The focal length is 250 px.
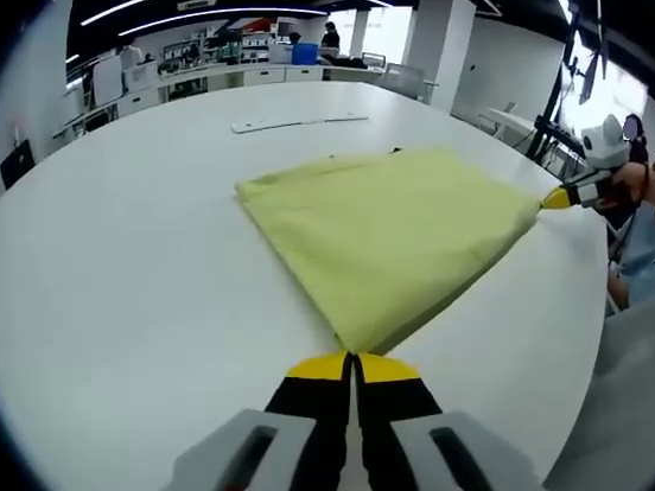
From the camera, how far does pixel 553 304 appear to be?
0.549ft

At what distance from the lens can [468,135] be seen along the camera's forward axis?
55.4 centimetres

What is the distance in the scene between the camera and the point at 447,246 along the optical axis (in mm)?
207

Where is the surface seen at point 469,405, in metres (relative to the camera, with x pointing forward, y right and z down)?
(0.112, 0.085, 0.098)

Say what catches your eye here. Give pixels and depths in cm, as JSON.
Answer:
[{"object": "smooth white table", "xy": [137, 289], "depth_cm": 15.4}]

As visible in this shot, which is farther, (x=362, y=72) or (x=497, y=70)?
(x=497, y=70)

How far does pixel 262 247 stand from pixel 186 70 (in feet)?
16.42

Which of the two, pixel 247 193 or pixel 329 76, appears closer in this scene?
pixel 247 193

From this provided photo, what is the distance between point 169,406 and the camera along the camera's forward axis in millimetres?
101

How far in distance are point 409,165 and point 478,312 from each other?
0.23 m

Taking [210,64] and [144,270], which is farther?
[210,64]

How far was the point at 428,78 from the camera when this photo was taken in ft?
11.12

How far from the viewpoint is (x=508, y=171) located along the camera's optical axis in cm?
40.3

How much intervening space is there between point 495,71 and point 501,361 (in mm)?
5434

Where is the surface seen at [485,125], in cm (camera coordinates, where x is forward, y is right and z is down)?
(242.0, 194.8, -153.8)

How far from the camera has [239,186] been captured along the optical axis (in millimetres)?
251

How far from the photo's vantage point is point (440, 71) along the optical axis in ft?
10.47

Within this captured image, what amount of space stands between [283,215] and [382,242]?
3.58 inches
